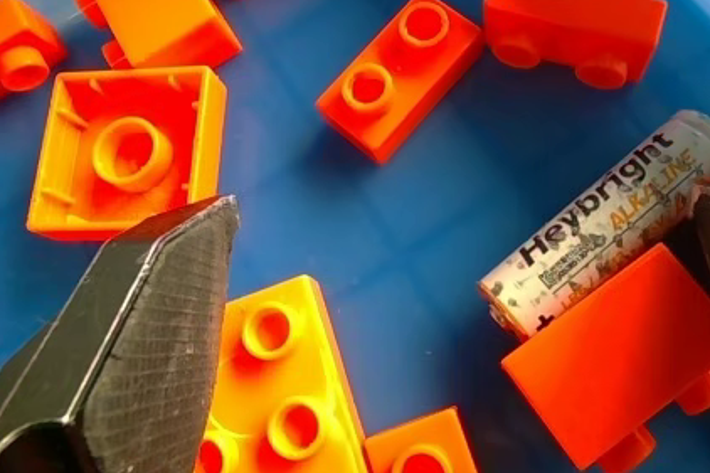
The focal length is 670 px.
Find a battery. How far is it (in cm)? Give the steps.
Position in the image: (630, 209)
Edges: (582, 192), (636, 256)
Apparent span = √((636 - 582)² + (256 - 192)²) = 84 px
Physical span ≈ 1.4 cm
Distance = focal length · physical span / apparent span = 670 · 1.4 / 84 = 11.2 cm
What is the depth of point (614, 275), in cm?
10.7
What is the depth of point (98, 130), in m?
0.13
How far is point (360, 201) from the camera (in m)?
0.13
